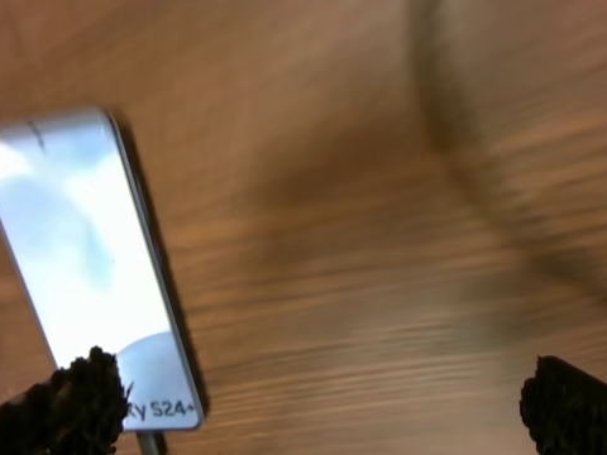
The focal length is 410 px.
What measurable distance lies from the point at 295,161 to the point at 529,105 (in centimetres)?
9.8

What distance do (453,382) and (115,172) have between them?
0.606 ft

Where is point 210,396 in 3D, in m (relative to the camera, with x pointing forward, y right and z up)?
(0.223, -0.049, -0.090)

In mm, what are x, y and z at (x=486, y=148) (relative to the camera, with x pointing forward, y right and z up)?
(163, 75, 33)

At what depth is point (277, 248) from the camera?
0.19 meters

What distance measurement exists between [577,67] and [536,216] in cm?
6.0

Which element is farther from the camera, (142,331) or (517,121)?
(142,331)

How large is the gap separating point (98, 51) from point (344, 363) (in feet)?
0.60

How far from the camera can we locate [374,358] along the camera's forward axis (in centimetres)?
19.9

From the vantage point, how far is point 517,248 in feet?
0.56

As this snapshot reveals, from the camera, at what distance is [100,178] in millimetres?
190

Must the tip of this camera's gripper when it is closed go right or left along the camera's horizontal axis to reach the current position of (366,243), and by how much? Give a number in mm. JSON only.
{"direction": "right", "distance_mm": 21}

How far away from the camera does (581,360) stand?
17.9 centimetres

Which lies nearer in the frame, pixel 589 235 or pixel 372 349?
pixel 589 235

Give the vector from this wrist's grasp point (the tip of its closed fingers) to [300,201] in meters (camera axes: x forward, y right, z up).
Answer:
(0.090, -0.008, 0.046)

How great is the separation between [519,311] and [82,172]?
0.21m

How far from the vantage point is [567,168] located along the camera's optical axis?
15.9 cm

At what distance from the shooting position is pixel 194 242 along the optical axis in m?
0.20

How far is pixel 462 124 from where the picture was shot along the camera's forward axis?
0.532ft

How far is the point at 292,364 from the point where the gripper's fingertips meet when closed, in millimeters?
120

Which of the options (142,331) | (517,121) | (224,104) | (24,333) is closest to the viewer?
(517,121)

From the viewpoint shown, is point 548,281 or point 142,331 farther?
point 142,331

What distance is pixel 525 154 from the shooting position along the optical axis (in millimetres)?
160

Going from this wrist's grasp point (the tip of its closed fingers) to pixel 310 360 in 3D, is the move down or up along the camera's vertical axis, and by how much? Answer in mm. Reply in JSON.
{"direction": "down", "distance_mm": 32}

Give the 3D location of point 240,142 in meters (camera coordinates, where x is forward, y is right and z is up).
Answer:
(0.183, -0.027, 0.037)

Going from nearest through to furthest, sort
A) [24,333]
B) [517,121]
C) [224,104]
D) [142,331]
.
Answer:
[517,121] → [224,104] → [142,331] → [24,333]

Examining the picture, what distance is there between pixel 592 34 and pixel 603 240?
0.08m
